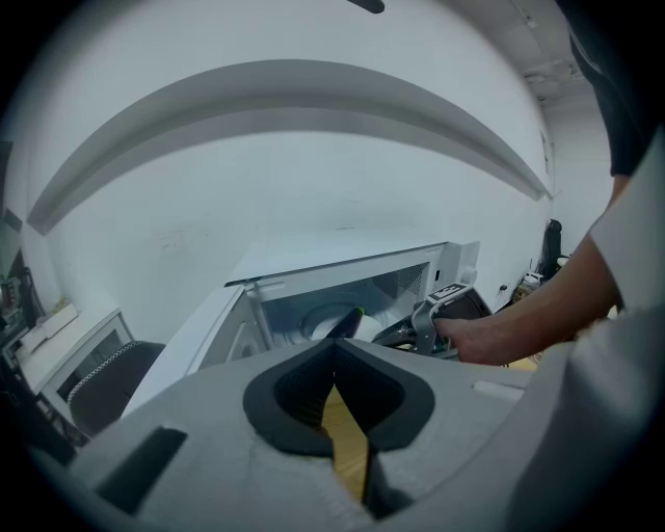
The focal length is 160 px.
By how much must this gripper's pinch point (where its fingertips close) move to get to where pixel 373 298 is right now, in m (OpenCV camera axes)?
(0.106, 0.047, 0.335)

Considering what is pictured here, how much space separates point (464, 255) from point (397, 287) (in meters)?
0.167

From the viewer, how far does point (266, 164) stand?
1.446 feet

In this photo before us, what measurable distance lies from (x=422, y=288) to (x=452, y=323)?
13.5 cm

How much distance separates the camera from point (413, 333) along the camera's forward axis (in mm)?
205

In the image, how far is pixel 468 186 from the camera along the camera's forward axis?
686mm

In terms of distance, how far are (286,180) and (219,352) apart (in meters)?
0.525

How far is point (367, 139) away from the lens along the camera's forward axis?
497mm

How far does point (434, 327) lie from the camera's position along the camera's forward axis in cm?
17.1

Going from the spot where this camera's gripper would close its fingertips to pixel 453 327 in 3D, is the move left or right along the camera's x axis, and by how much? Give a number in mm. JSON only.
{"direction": "right", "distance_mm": 132}

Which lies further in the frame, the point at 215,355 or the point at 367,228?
the point at 367,228

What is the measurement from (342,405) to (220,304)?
0.279 metres

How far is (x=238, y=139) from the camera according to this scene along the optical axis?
0.390 m

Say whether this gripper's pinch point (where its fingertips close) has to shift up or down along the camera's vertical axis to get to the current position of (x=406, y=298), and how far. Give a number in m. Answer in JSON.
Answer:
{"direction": "down", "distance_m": 0.025}

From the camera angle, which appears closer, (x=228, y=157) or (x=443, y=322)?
(x=443, y=322)

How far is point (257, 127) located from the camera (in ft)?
1.291

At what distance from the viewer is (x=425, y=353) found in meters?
0.166

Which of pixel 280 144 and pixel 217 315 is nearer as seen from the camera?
pixel 217 315

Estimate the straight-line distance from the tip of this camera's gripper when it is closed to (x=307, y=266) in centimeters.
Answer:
9.2

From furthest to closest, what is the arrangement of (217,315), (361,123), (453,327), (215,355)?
(361,123), (453,327), (217,315), (215,355)

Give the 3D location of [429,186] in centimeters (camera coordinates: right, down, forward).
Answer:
(43.9, -36.1, 61.7)

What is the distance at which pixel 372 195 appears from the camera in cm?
56.0

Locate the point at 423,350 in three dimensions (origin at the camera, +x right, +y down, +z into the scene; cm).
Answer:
(11.4, 11.1, 17.1)

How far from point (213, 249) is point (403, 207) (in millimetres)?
747

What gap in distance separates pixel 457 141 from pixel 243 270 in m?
1.129

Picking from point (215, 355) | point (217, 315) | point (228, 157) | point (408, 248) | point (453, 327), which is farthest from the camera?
point (228, 157)

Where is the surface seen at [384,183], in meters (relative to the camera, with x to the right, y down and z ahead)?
(0.197, -0.318, 0.560)
